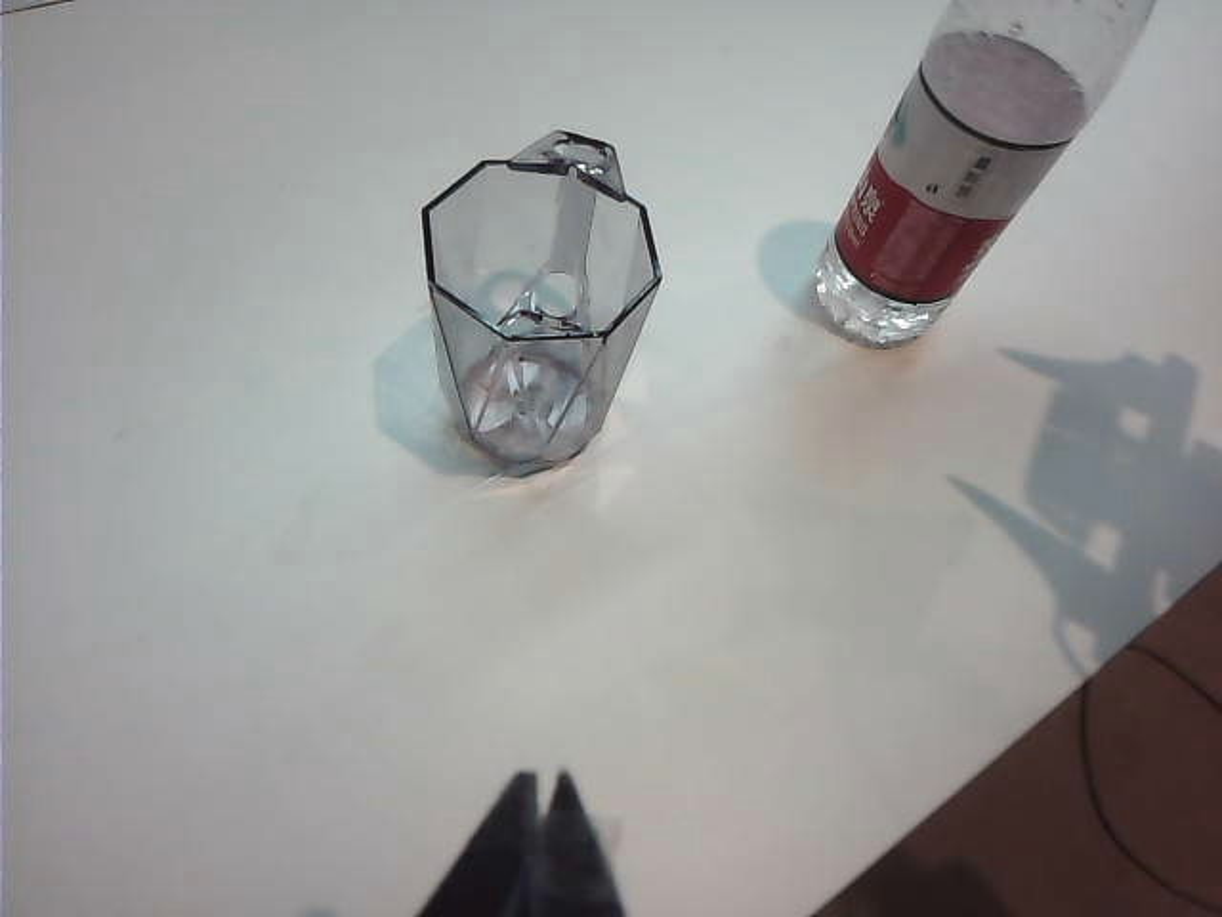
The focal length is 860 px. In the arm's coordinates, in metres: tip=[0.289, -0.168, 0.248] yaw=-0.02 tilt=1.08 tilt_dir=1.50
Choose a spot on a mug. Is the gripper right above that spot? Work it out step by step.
Mug: pixel (539, 306)
Going straight down, the gripper lands: below the image
Error right in the image ≈ -0.012 m
Error up in the image ≈ 0.241 m
Image right, in the arm's axes = (cos(yaw), sin(yaw)) = (cos(-0.02), sin(-0.02)) = (1.000, -0.020)
Image up, in the arm's axes = (-sin(yaw), cos(yaw)) = (0.020, 1.000)
Move = error right × image right + error up × image up = -0.012 × (1.000, -0.020) + 0.241 × (0.020, 1.000) = (-0.007, 0.241) m
Goal = tip + move = (0.289, -0.168) + (-0.007, 0.241) = (0.282, 0.073) m
Distance to move = √((-0.007)² + 0.241²) = 0.241 m
Lined up (within 0.02 m)? 0.241 ≥ 0.02, so no
